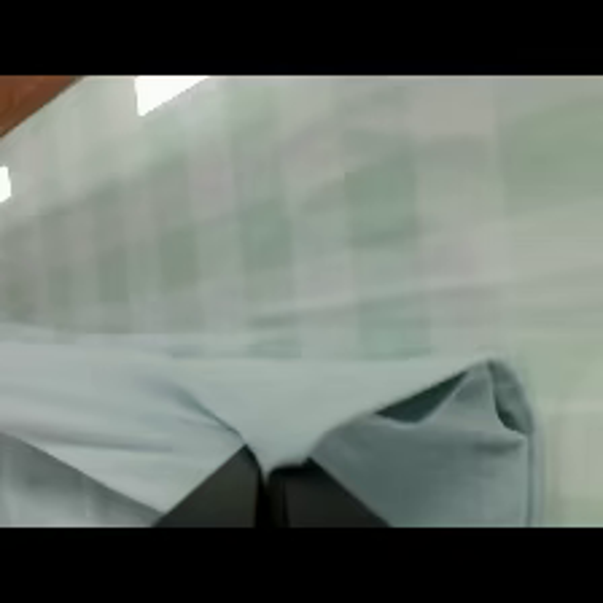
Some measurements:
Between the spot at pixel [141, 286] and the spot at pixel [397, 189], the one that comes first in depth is the spot at pixel [397, 189].
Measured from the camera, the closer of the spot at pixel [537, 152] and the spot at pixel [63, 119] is the spot at pixel [537, 152].
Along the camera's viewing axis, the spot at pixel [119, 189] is 45.2 centimetres out.
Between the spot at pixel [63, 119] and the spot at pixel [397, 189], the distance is 31.5 centimetres.
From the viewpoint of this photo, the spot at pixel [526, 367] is 26.3 centimetres away.
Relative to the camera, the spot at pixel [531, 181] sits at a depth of 25.5 centimetres.
